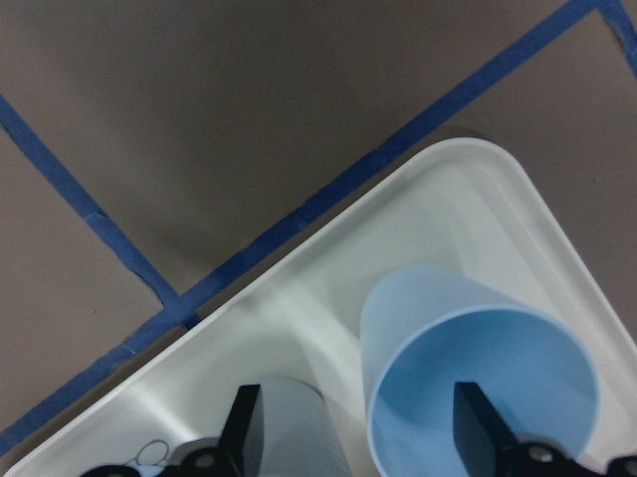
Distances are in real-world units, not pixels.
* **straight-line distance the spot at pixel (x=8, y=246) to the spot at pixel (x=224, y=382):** 11.7 cm
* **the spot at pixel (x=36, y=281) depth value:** 21.3 cm
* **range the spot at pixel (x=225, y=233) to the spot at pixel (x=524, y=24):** 16.4 cm
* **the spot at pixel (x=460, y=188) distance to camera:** 21.6 cm
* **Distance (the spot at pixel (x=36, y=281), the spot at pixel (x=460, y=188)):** 20.2 cm
